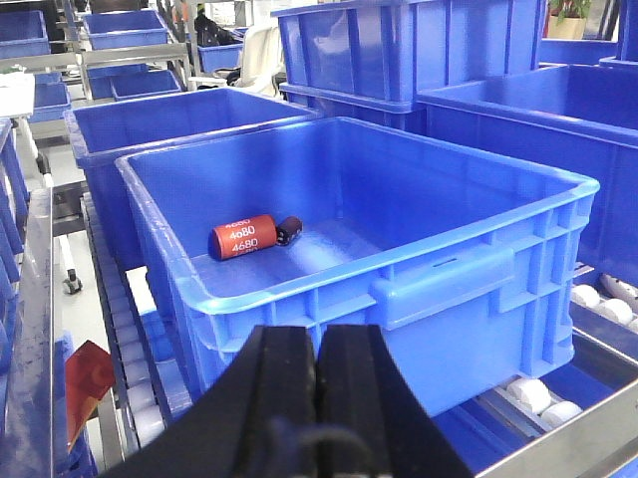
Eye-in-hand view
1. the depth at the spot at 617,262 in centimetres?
roughly 52.1 centimetres
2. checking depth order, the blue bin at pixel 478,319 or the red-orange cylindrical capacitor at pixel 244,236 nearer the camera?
the blue bin
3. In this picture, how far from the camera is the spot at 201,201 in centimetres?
roughly 67.2 centimetres
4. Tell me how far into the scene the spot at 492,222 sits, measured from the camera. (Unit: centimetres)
roughly 33.5 centimetres
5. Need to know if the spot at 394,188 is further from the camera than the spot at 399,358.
yes
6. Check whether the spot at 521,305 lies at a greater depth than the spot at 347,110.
no
